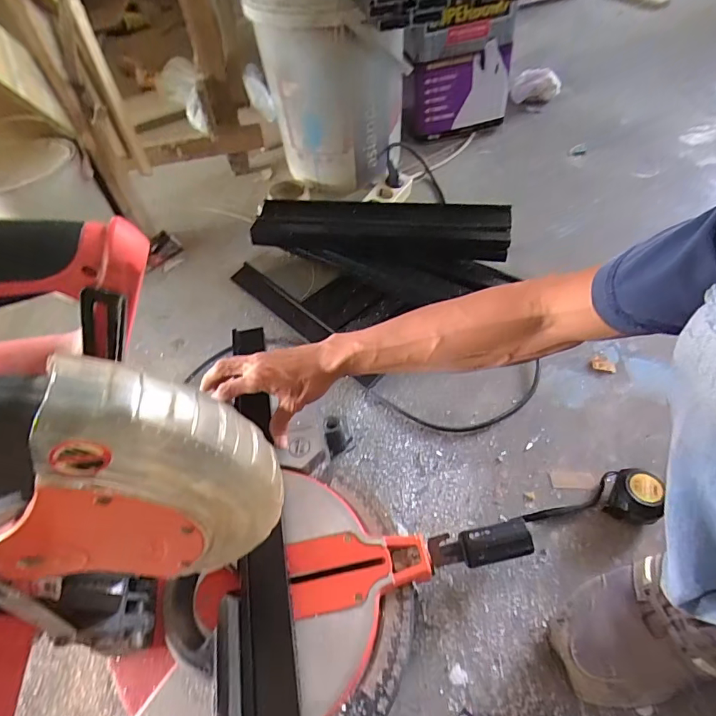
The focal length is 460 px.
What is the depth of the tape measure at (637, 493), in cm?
55.4
